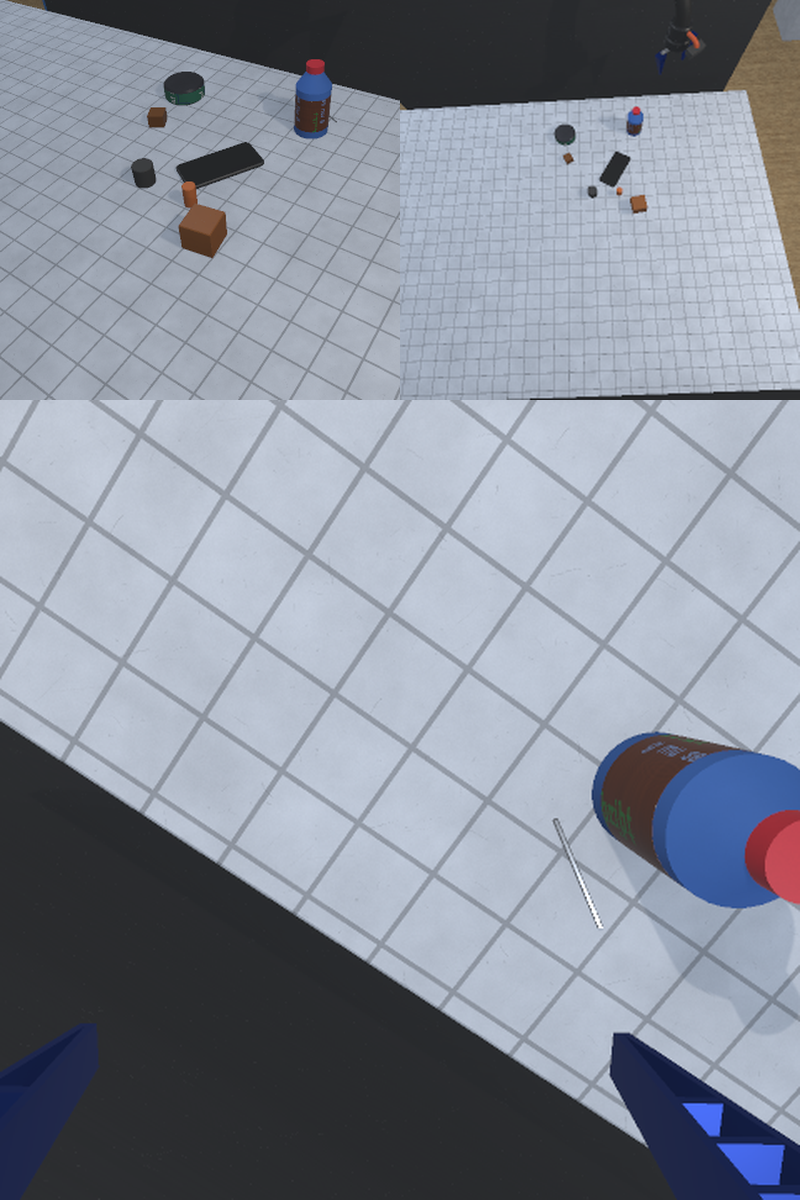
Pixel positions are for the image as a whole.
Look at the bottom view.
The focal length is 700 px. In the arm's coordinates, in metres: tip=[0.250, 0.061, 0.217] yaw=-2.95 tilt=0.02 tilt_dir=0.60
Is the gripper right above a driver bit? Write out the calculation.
Driver bit: at (577, 872)
Going straight down, the gripper lands at: (368, 802)
Error right in the image ≈ 0.112 m
Error up in the image ≈ -0.035 m
Image right, in the arm's axes = (cos(yaw), sin(yaw)) = (cos(-2.95), sin(-2.95)) = (-0.982, -0.190)
Image up, in the arm's axes = (-sin(yaw), cos(yaw)) = (0.190, -0.982)
Move = error right · image right + error up · image up = 0.112 · (-0.982, -0.190) + (-0.035) · (0.190, -0.982) = (-0.117, 0.013) m
New position = tip + move = (0.250, 0.061) + (-0.117, 0.013) = (0.133, 0.074) m
Length of the move = √((-0.117)² + 0.013²) = 0.118 m
Lined up (within 0.02 m)? 0.118 ≥ 0.02, so no
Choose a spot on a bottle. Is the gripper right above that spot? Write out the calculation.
Bottle: at (722, 820)
Going straight down, the gripper lands at: (368, 802)
Error right in the image ≈ 0.131 m
Error up in the image ≈ 0.017 m (measured in the arm's xy plane; from this camera angle, the point appears below the landing spot)
Image right, in the arm's axes = (cos(yaw), sin(yaw)) = (cos(-2.95), sin(-2.95)) = (-0.982, -0.190)
Image up, in the arm's axes = (-sin(yaw), cos(yaw)) = (0.190, -0.982)
Move = error right · image right + error up · image up = 0.131 · (-0.982, -0.190) + 0.017 · (0.190, -0.982) = (-0.125, -0.042) m
New position = tip + move = (0.250, 0.061) + (-0.125, -0.042) = (0.125, 0.019) m
Length of the move = √((-0.125)² + (-0.042)²) = 0.132 m
Lined up (within 0.02 m)? 0.132 ≥ 0.02, so no
